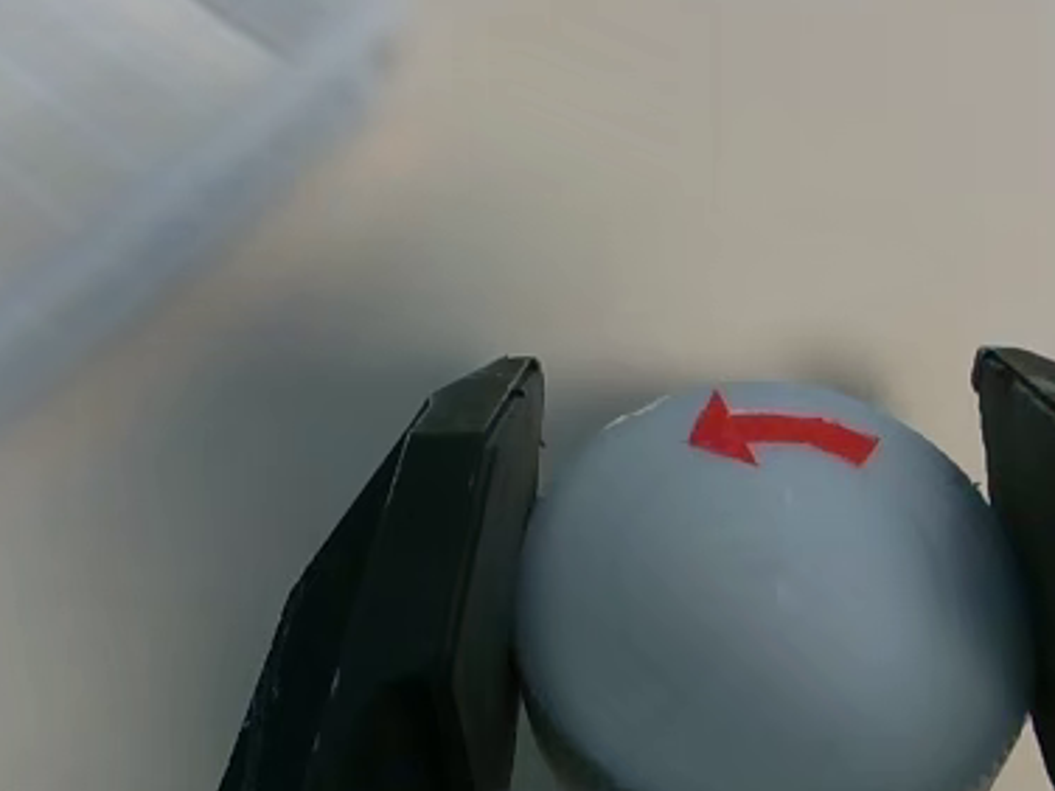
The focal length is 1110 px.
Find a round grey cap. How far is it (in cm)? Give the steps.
Location: (773, 593)
Opposite edges: (520, 611), (1019, 611)
Size in the image = 1019 − 520 = 499 px
Actual size ≈ 4.8 cm
Distance = focal length × actual size / size in the image = 1110 × 4.8 / 499 = 10.7 cm
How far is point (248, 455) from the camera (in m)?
0.146
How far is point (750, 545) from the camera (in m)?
0.101
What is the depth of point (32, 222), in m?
0.164
